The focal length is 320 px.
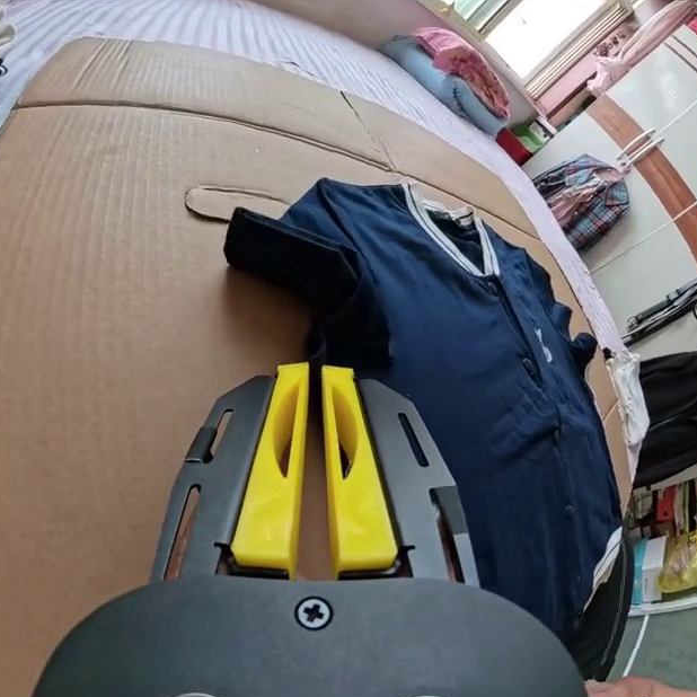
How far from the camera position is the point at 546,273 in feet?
2.177

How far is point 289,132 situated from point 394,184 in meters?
0.183

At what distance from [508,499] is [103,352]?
38.9 centimetres

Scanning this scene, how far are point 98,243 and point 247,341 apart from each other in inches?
5.49

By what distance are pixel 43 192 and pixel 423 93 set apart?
171.2cm

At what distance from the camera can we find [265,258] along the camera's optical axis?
23.2 cm

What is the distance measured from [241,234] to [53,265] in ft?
0.463

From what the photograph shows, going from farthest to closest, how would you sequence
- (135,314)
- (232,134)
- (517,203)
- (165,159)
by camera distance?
(517,203) > (232,134) > (165,159) > (135,314)

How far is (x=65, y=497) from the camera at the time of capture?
11.2 cm

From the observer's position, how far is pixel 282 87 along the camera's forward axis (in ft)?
1.513

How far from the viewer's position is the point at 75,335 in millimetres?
150

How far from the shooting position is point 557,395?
482mm

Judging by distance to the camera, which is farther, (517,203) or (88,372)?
(517,203)

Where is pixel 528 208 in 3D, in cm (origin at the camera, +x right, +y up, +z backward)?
(75.4, 57.8, -114.5)

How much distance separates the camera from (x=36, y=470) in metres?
0.108

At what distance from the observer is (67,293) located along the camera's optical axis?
0.156 metres

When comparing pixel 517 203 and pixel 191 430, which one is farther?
pixel 517 203

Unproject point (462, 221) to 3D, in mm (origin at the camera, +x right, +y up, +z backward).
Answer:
(214, 232, -547)

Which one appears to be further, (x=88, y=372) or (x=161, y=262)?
(x=161, y=262)

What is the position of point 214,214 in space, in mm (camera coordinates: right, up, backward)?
(-116, 122, -254)

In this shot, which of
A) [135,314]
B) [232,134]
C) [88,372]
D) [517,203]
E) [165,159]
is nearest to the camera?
[88,372]

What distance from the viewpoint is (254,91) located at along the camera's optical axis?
1.325 ft

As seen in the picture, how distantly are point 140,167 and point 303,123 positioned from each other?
0.295 m
